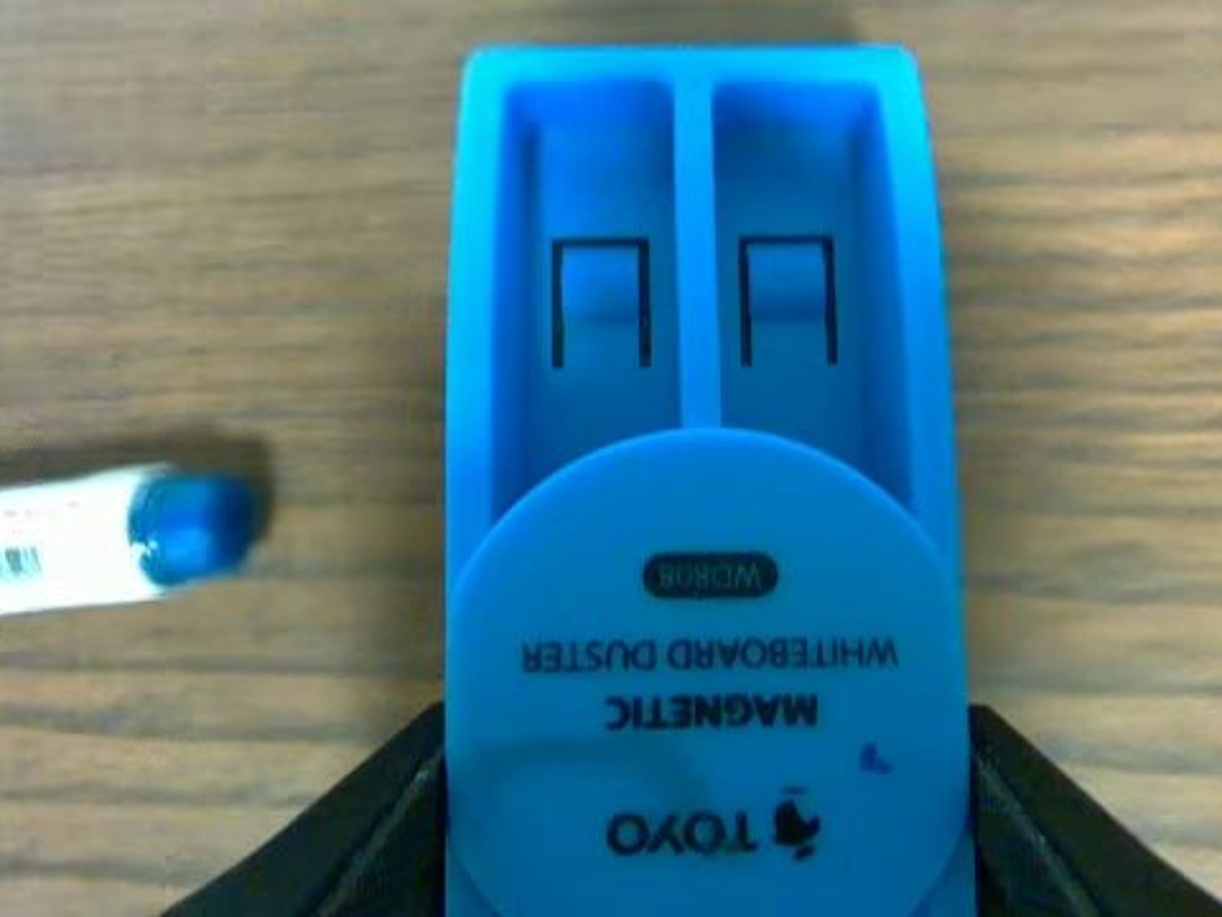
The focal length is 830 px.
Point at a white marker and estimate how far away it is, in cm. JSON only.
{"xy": [103, 538], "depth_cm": 9.9}
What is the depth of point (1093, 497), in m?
0.11
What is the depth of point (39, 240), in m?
0.12
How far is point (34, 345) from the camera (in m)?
0.12
